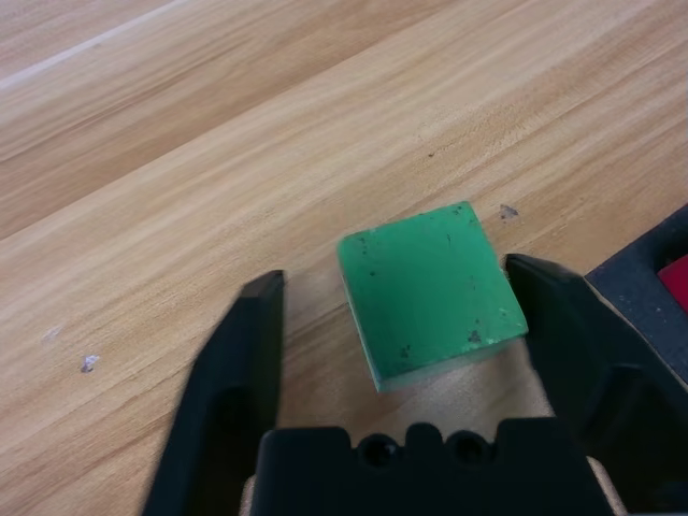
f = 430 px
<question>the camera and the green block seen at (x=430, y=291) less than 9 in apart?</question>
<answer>yes</answer>
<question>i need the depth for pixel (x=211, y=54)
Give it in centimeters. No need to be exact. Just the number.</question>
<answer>20</answer>
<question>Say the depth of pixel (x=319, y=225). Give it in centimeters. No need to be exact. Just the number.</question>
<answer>16</answer>
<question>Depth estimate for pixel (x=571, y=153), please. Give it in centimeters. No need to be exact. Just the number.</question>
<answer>17</answer>
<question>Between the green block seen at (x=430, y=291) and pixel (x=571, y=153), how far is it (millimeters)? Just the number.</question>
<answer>104</answer>
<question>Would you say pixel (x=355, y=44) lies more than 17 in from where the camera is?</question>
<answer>no</answer>
